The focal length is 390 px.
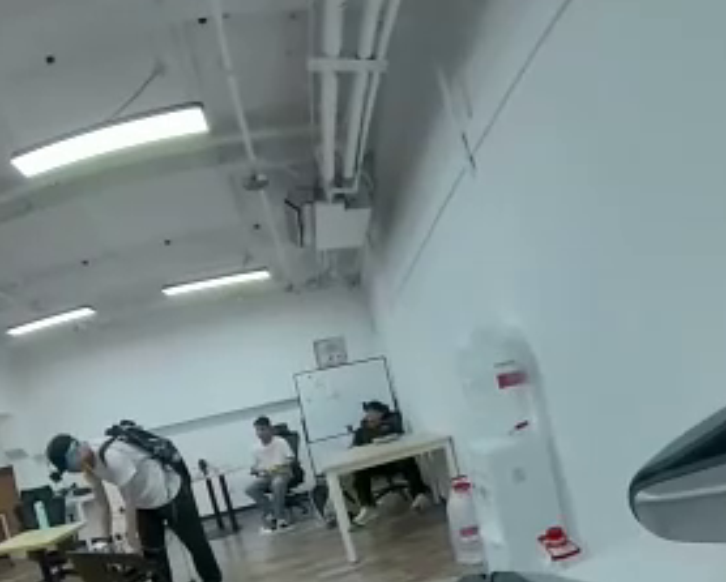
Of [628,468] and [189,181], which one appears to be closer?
[628,468]

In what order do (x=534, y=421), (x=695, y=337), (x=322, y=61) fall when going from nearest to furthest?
(x=695, y=337) < (x=534, y=421) < (x=322, y=61)

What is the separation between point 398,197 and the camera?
3.17 metres

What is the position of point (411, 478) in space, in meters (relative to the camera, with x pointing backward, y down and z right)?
(-3.587, 1.830, 0.413)

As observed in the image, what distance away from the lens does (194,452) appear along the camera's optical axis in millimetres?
4788

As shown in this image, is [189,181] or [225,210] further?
[225,210]

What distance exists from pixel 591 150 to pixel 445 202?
1.21m

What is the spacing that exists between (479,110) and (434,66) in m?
0.65

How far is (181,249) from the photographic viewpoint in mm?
4547

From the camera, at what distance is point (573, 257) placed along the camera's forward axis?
1165mm

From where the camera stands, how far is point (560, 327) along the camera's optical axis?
1262 mm

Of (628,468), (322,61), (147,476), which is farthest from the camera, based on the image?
(147,476)

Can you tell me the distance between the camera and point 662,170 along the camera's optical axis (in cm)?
78.2

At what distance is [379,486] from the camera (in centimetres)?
380.5

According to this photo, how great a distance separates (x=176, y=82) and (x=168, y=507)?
9.246ft

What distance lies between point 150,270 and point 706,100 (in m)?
5.16

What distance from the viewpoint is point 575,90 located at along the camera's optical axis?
1.06m

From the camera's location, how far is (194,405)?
195.20 inches

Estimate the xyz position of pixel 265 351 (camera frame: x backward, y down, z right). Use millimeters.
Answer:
(-5274, 747, -1286)

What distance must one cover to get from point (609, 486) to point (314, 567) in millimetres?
2326

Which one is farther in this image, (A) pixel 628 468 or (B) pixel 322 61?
(B) pixel 322 61

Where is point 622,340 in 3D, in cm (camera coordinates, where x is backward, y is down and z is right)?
(-95.4, 11.4, 72.3)

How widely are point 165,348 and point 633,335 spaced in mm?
5417
